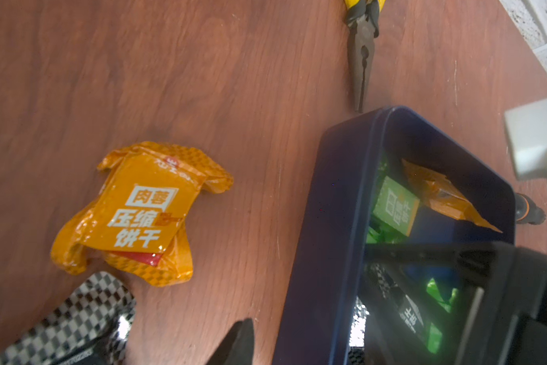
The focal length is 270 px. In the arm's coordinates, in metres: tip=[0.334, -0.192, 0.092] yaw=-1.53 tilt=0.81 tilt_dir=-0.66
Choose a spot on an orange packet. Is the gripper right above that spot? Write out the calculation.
Orange packet: pixel (143, 211)
Spot straight below the gripper: (238, 278)
Gap right in the picture ≈ -0.053 m
Gap up in the picture ≈ 0.037 m
Picture right, in the arm's axes = (cos(yaw), sin(yaw)) = (cos(-1.53), sin(-1.53)) = (0.041, -0.999)
Picture up, in the arm's axes = (-sin(yaw), cos(yaw)) = (0.999, 0.041)
Move = gap right × picture right + gap up × picture up = -0.053 × (0.041, -0.999) + 0.037 × (0.999, 0.041) = (0.035, 0.054) m
New position = tip + move = (0.334, -0.192) + (0.035, 0.054) = (0.369, -0.138) m
Length of the move = √(0.035² + 0.054²) = 0.064 m
Lined up (within 0.02 m)? 0.064 ≥ 0.02, so no
